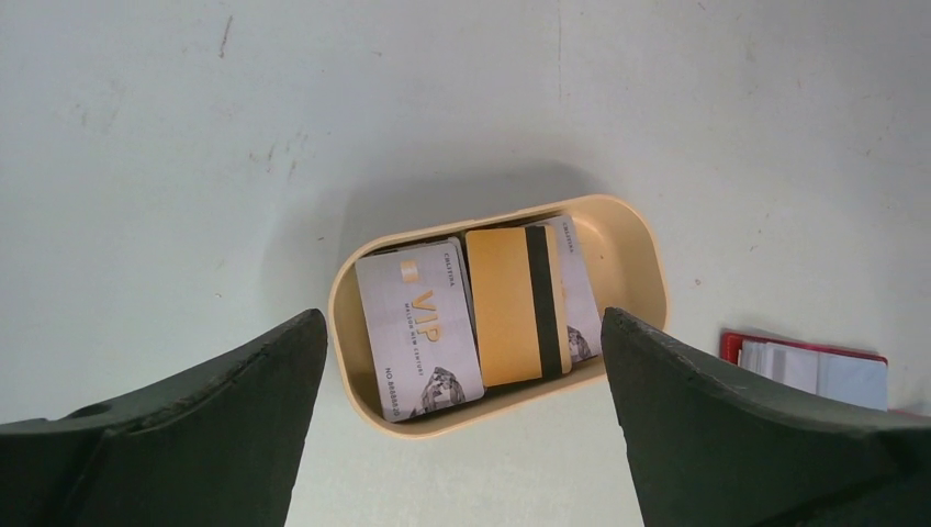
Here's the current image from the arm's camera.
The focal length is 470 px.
Prompt: Report fingertip-to-beige tray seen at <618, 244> range.
Response: 18.5 cm

Prompt: Is the silvery VIP card seen at <412, 288> at a distance of less than 6 cm from the tips of the gripper fingers?
Response: No

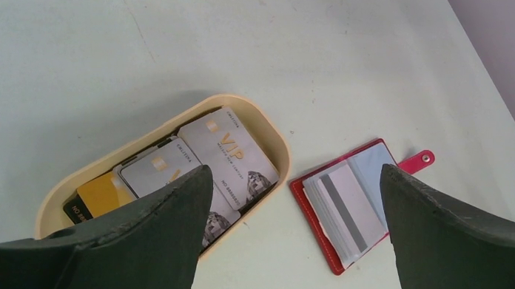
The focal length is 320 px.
Prompt: Report fingertip-to-red card holder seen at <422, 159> range.
Response: 32.3 cm

Prompt: Is the beige tray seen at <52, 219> at a distance of less than 30 cm from the tips of the gripper fingers?
Response: Yes

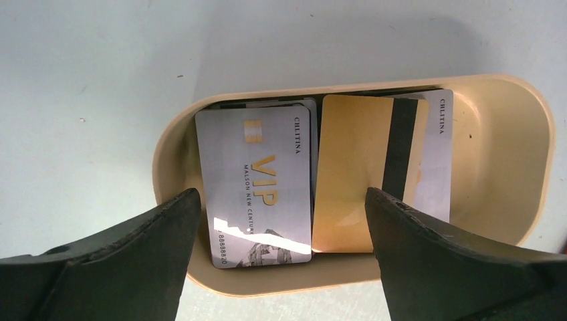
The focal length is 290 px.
Prompt: Report fingertip-to-silvery VIP card seen at <253, 140> range.
Response: 3.3 cm

Prompt: Is the beige tray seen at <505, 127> at a distance of less than 20 cm from the tips of the gripper fingers?
Response: Yes

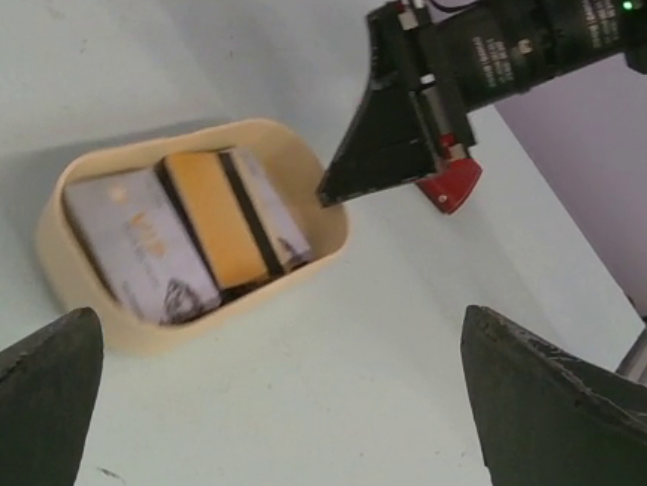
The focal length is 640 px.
Prompt: Report fingertip-to-beige tray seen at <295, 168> range.
Response: 29.0 cm

